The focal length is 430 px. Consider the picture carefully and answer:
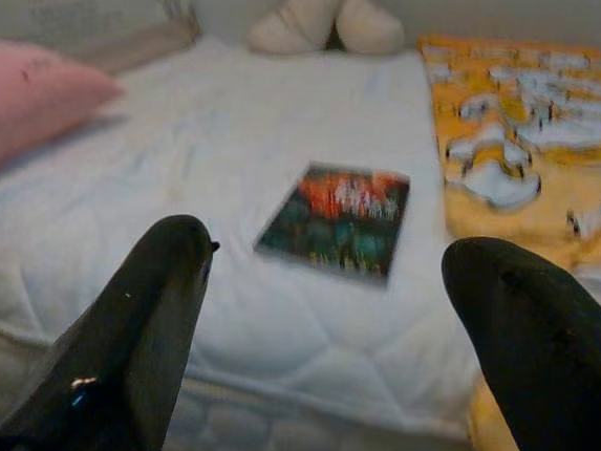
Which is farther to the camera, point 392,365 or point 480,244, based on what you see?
point 392,365

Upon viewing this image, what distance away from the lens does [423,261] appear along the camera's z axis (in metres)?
0.430

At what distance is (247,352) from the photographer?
390 mm

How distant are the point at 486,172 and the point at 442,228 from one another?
134 mm

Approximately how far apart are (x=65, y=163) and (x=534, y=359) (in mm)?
676

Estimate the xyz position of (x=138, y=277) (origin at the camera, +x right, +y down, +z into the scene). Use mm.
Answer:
(-27, 9, 73)

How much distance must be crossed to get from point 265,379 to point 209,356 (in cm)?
5.6

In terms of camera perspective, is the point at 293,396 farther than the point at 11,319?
No

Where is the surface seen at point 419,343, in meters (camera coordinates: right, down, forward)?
(0.103, 0.103, 0.374)

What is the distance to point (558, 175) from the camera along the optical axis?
1.861 feet

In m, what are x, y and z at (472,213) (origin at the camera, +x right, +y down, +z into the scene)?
(0.191, -0.013, 0.474)

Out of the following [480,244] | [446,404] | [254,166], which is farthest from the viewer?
[254,166]

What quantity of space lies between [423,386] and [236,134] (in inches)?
19.88

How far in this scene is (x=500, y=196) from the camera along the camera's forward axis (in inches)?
19.90

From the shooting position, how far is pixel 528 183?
541mm

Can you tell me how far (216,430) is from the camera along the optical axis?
1.378ft

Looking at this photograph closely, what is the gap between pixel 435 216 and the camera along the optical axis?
49.8cm

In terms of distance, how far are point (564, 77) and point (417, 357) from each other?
97.1cm

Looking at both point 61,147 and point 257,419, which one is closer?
point 257,419

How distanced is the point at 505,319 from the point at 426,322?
0.321 metres

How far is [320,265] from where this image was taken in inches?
16.72

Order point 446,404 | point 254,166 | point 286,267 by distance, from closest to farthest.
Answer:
point 446,404, point 286,267, point 254,166

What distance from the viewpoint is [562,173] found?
572 mm
